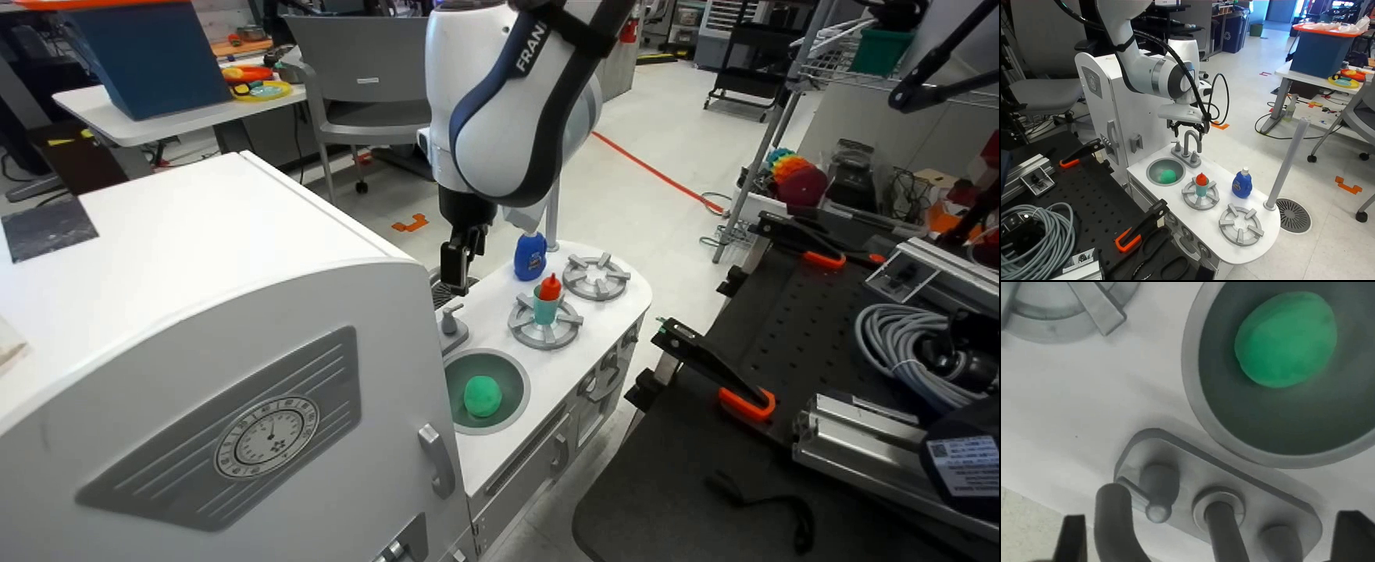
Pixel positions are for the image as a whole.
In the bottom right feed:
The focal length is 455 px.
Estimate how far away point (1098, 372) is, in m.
0.32
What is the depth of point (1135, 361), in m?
0.32
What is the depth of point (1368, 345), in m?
0.31
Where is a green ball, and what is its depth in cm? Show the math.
Location: (1288, 341)
Endpoints: (1266, 301), (1308, 380)
Span in pixels = sqrt((1308 - 1266)**2 + (380 - 301)**2) = 89 px
Real span ~ 6.0 cm
Distance = focal length * real span / span in pixels = 455 * 6.0 / 89 = 30.7 cm
